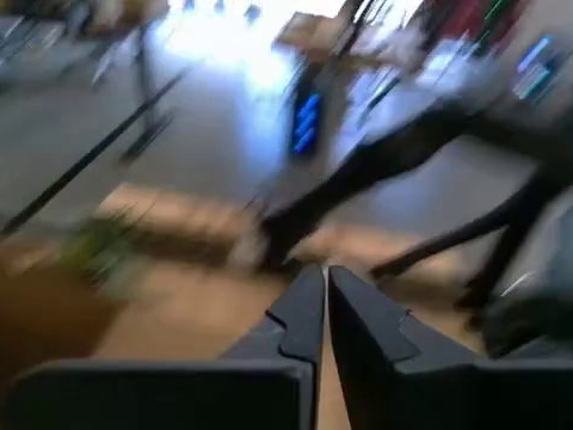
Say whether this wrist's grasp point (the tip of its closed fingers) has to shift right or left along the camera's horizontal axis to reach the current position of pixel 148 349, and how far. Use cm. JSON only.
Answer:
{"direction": "left", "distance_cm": 21.9}

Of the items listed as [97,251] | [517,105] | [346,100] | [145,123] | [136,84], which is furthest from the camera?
[136,84]

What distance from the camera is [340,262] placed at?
741mm

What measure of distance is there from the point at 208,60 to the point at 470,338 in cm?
346.6

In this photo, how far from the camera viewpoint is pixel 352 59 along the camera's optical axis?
1752mm

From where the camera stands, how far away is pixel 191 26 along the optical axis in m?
3.52

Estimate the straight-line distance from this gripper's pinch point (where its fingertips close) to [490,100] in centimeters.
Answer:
30.4

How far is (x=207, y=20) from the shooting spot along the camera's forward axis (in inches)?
135.06

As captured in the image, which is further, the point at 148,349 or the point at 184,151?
the point at 184,151

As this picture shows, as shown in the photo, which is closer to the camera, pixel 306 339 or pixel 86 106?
pixel 306 339

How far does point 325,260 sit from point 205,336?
26.1 cm

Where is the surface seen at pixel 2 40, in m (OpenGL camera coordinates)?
(-2.166, 1.337, -2.974)

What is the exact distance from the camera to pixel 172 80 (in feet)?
10.47

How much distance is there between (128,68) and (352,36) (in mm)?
2250

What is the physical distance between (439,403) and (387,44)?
1993mm

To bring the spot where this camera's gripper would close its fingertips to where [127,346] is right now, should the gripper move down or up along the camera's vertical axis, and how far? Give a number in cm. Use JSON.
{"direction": "down", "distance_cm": 17.8}

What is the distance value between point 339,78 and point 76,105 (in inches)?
73.47

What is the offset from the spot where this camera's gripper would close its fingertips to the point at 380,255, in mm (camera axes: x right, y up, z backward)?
(174, -59, -654)

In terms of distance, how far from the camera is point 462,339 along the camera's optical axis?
0.64m

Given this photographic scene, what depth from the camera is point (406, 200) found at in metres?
2.20

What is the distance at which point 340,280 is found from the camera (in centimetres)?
9.3

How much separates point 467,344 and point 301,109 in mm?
1856

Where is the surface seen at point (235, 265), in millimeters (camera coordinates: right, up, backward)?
(-94, -95, -724)

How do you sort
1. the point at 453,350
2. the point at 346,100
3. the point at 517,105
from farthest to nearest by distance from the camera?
1. the point at 346,100
2. the point at 517,105
3. the point at 453,350

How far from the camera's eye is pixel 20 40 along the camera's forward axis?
305.8cm

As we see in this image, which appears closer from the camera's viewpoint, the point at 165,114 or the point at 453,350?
the point at 453,350

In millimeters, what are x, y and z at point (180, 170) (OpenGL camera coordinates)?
(-609, 258, -2246)
